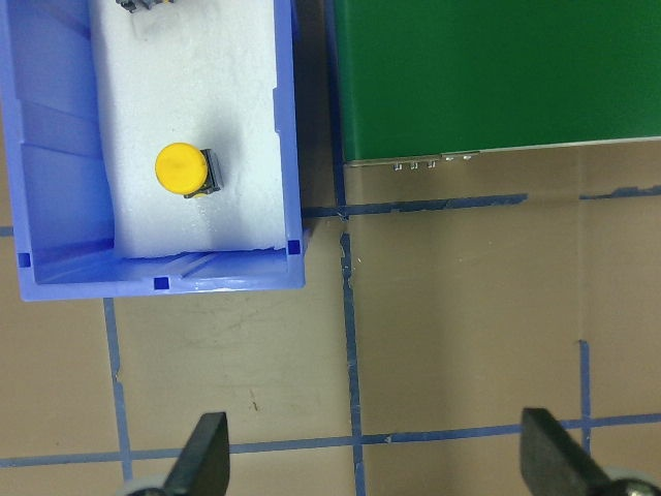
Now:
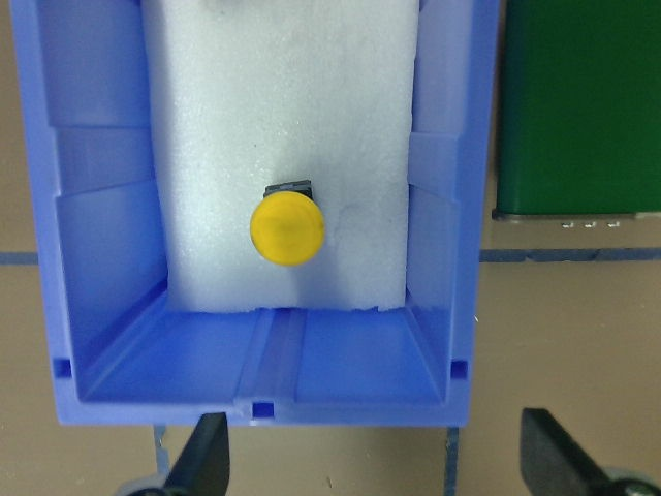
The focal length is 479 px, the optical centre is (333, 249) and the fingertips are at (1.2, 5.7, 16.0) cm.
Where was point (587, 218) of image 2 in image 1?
[407, 160]
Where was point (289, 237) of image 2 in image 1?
[180, 172]
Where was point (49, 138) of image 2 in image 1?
[15, 106]
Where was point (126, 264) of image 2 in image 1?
[77, 210]
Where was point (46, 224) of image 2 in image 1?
[14, 161]
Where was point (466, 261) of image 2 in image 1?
[287, 173]
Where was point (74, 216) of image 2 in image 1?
[35, 161]
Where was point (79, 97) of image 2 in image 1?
[39, 85]
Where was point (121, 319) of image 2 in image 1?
[73, 247]
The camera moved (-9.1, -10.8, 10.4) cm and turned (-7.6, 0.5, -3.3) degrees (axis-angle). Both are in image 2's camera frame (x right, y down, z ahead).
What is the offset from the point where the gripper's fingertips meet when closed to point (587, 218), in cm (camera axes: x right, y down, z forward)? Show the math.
In image 1: (407, 160)
Lens distortion: small
Without the rotation = (407, 160) rotated by (7.6, -0.5, 3.3) degrees = (412, 97)
Parallax in x = 412 − 587 = -175 px
Pixels from centre = 412 − 333 = 79 px
Depth = (focal length × move right − pixels from centre × move ahead) / parallax = (479 × (-9.1) − 79 × 10.4) / (-175) = (-4358.9 − 821.6) / (-175) = -5180.5 / (-175) = 29.6 cm
Right of the camera = (x − centre x) × depth / focal length = (587 − 333) × 29.6 / 479 = 15.7 cm
Down from the camera = (y − centre y) × depth / focal length = (218 − 249) × 29.6 / 479 = -1.9 cm
Offset = (right, down, depth) − fingertips = (15.7, -1.9, 29.6) − (1.2, 5.7, 16.0) = (14.5, -7.6, 13.6) cm
If I closed now, would that point be between the fingertips? no
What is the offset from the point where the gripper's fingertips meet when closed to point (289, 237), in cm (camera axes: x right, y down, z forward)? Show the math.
In image 1: (180, 172)
Lens distortion: small
Without the rotation = (180, 172) rotated by (7.6, -0.5, 3.3) degrees = (177, 95)
Parallax in y = 95 − 237 = -142 px
Pixels from centre = 95 − 249 = -154 px
Depth = (focal length × move down − pixels from centre × move ahead) / parallax = (479 × (-10.8) − (-154) × 10.4) / (-142) = (-5173.2 − (-1601.6)) / (-142) = -3571.6 / (-142) = 25.2 cm
Right of the camera = (x − centre x) × depth / focal length = (289 − 333) × 25.2 / 479 = -2.3 cm
Down from the camera = (y − centre y) × depth / focal length = (237 − 249) × 25.2 / 479 = -0.6 cm
Offset = (right, down, depth) − fingertips = (-2.3, -0.6, 25.2) − (1.2, 5.7, 16.0) = (-3.5, -6.3, 9.2) cm
If I closed now, would that point be between the fingertips? no
